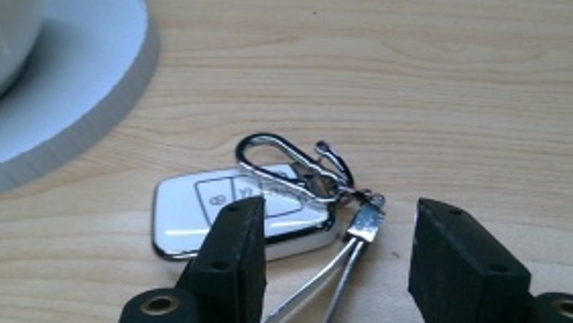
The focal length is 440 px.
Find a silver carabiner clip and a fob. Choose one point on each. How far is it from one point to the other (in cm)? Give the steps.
Silver carabiner clip: pixel (324, 183), depth ≈ 16.0 cm
Fob: pixel (192, 196), depth ≈ 16.3 cm
Difference in the image plane ≈ 4.9 cm
Depth difference = 16.3 - 16.0 = 0.3 cm
Total distance = √(difference in the image plane² + depth difference²) = √(4.9² + 0.3²) = 4.9 cm
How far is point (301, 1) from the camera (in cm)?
25.0
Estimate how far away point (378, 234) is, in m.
0.166
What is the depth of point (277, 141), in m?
0.170
